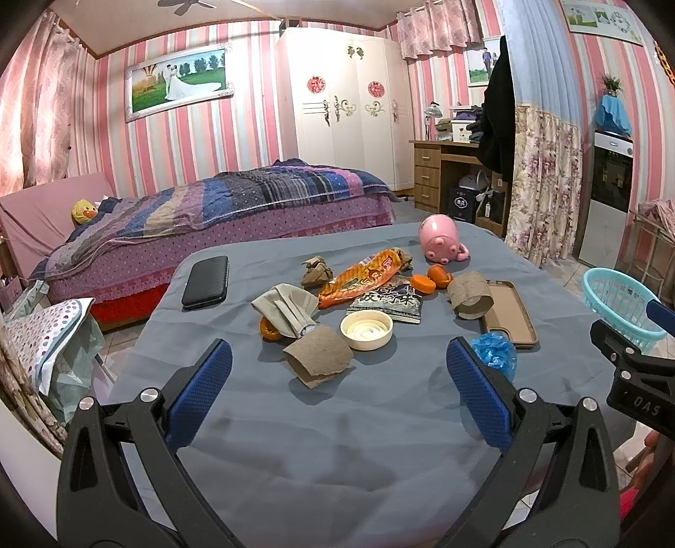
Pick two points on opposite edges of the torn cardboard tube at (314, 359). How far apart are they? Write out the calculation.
True size ≈ 6.2 cm
Edges: (294, 373), (343, 340)
Size in pixels = √((343 − 294)² + (373 − 340)²) = 59 px
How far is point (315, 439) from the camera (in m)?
0.191
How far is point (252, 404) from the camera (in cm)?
22.5
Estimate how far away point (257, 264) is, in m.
0.486
